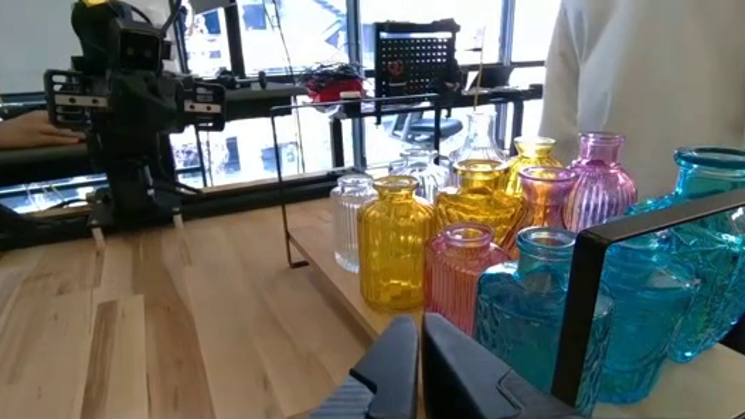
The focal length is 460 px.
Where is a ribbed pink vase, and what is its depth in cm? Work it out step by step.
Position in the image: (602, 196)
Endpoints: (578, 181), (634, 185)
Size in pixels = sqrt((634 - 578)**2 + (185 - 181)**2) = 56 px
Real size ~ 3.6 cm
Depth = focal length * real size / size in pixels = 460 * 3.6 / 56 = 29.6 cm
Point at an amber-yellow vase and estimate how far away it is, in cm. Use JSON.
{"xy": [395, 228], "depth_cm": 33.7}
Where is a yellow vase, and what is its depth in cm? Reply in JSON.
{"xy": [533, 146], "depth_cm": 39.4}
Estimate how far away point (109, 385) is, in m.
0.356
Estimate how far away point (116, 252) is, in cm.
59.8
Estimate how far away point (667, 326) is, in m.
0.234
